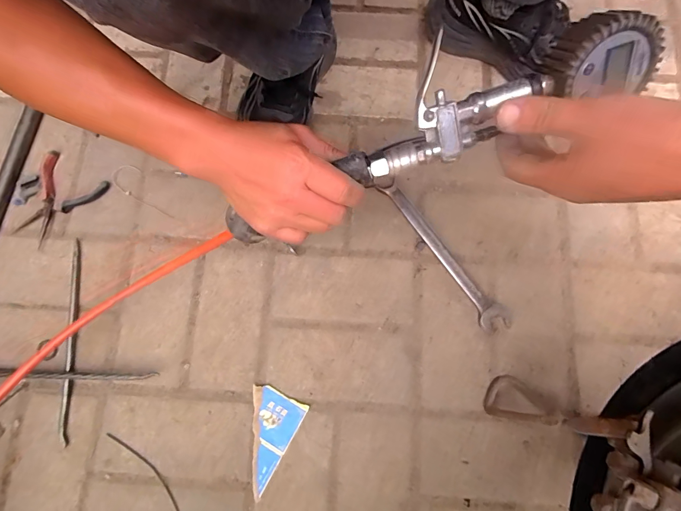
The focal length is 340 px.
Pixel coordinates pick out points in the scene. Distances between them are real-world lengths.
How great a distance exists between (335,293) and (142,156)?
34.9cm

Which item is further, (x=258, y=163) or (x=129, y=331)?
(x=129, y=331)

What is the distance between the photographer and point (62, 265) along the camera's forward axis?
0.473 metres

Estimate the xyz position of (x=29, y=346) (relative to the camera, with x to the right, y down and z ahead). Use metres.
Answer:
(-0.404, 0.119, 0.447)

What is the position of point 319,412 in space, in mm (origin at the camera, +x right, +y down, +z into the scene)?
(-26, 197, 433)

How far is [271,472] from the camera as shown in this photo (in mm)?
418

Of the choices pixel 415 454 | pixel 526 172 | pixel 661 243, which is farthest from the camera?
pixel 661 243

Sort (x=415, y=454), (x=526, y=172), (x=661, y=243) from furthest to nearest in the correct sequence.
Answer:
1. (x=661, y=243)
2. (x=415, y=454)
3. (x=526, y=172)

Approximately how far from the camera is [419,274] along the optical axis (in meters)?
0.471

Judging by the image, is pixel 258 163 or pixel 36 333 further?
pixel 36 333

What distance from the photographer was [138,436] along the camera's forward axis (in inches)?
16.93

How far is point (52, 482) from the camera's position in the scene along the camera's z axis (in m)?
0.417

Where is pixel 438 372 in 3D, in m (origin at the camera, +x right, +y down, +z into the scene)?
(0.127, 0.151, 0.444)

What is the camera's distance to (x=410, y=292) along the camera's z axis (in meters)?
0.465

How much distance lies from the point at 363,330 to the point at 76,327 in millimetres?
342

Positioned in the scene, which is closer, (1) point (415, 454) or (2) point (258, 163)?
(2) point (258, 163)

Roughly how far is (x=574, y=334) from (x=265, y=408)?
41.3cm

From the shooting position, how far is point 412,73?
0.531m

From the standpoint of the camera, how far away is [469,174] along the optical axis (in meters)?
0.494

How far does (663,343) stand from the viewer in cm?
44.7

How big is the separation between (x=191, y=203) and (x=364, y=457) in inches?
16.11

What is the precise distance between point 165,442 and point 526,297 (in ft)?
1.646

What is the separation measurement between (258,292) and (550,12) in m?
0.523
